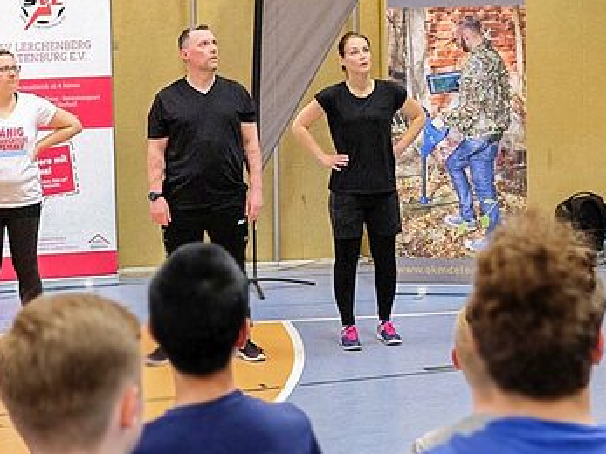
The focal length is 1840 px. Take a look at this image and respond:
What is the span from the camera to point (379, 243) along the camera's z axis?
977 centimetres

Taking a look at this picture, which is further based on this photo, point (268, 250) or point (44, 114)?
point (268, 250)

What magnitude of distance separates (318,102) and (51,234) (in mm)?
2485

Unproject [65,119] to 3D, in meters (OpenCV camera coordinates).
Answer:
(-1.22, -0.55, 9.40)

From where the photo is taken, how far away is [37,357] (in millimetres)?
2701

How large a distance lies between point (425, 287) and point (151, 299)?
8031 millimetres

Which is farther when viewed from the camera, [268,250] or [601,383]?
[268,250]

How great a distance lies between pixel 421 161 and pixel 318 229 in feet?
3.79

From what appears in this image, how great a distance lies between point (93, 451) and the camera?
8.83ft

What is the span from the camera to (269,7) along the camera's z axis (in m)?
10.5

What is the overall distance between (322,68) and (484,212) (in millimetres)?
1485

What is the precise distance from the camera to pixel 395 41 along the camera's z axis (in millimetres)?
11540

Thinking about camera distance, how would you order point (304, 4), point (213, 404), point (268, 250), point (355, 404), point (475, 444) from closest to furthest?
point (475, 444), point (213, 404), point (355, 404), point (304, 4), point (268, 250)

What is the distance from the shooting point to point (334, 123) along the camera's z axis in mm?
9614

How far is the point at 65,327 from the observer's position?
2.74 m

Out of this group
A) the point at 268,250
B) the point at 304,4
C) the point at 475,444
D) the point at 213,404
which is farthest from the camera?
the point at 268,250

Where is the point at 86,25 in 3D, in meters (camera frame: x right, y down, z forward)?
(-1.33, -1.24, 11.26)

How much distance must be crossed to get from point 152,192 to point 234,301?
19.7 feet

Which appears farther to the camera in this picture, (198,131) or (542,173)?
(542,173)

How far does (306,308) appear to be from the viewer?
10.9 metres

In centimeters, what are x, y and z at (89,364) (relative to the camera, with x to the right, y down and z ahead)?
(-31, 20, 271)

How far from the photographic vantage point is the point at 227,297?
3.35m

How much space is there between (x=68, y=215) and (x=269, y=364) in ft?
8.16
